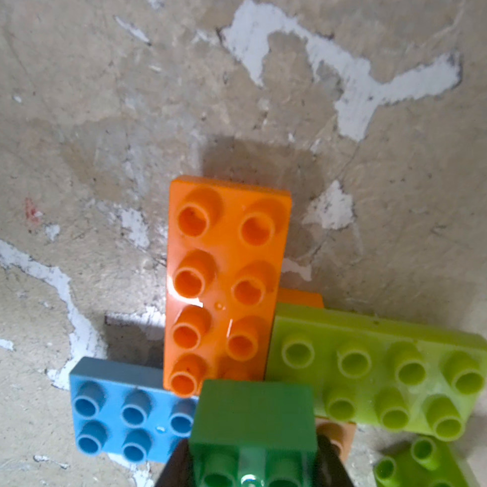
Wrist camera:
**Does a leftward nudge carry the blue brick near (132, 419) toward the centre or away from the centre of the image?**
Away from the centre.

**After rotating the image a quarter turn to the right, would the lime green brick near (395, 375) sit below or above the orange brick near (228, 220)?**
Below.

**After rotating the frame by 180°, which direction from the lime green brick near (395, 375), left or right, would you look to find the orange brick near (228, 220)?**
Right.

